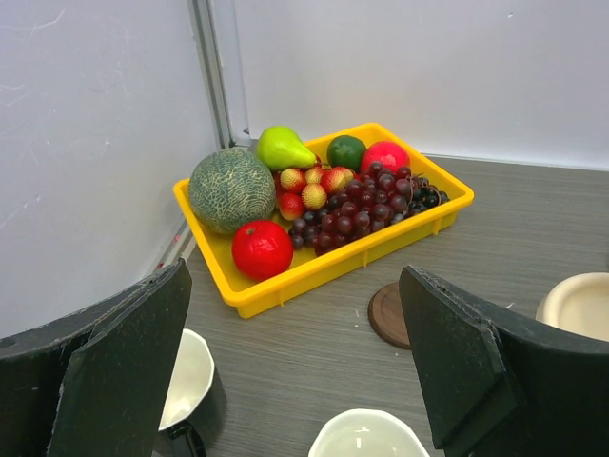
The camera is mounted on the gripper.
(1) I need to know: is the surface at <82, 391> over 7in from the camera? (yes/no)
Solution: No.
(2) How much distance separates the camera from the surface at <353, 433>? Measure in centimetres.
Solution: 26.3cm.
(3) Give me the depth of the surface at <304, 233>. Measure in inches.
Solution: 20.1in.
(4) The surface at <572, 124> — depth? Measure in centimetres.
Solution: 63.9cm.
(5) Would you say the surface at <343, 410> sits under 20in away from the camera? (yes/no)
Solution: Yes.
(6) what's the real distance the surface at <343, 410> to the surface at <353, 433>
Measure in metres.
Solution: 0.114m.
